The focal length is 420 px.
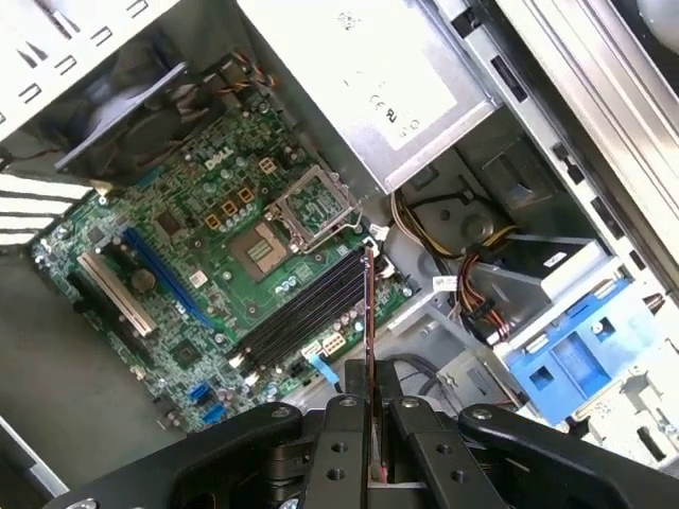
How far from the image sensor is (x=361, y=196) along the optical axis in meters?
0.321

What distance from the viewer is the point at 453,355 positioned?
1.303 ft

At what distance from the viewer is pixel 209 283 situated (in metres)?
0.370

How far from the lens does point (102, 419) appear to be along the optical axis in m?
0.311

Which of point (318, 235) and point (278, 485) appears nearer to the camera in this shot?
point (278, 485)

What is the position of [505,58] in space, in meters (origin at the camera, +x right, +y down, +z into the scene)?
(0.085, -0.104, 0.215)

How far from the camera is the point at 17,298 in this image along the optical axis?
1.051 feet

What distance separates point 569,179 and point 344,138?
0.402ft

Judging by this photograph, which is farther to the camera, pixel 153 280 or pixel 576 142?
pixel 153 280

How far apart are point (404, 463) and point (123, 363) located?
34.8 cm

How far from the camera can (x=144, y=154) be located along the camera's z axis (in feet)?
0.922

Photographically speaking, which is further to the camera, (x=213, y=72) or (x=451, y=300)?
(x=451, y=300)

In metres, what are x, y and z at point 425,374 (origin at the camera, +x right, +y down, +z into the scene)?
(0.081, 0.109, 0.395)

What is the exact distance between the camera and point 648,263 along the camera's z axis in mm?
228

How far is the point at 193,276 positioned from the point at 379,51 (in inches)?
9.64

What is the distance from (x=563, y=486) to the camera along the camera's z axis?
3.42 inches

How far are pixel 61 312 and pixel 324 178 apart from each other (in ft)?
0.817

